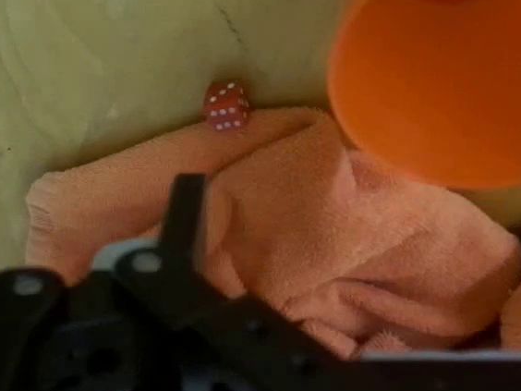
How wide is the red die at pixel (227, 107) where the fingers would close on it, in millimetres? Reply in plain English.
The span of the red die at pixel (227, 107) from edge to edge is 20 millimetres.
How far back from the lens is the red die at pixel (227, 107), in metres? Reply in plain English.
Along the camera's viewing axis, the red die at pixel (227, 107) is 0.278 metres out.
